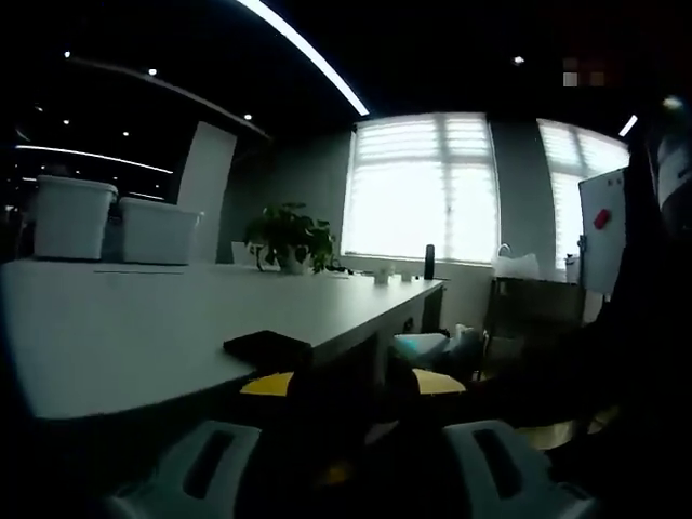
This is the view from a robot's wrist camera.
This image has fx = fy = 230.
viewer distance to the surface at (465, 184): 81.7 inches.
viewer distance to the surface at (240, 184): 142.3 inches.
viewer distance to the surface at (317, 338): 7.8 inches.
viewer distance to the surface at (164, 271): 20.3 inches.
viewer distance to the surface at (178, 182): 84.5 inches.
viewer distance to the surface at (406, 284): 33.3 inches.
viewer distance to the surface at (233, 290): 15.6 inches.
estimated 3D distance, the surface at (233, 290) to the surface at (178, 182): 113.3 inches.
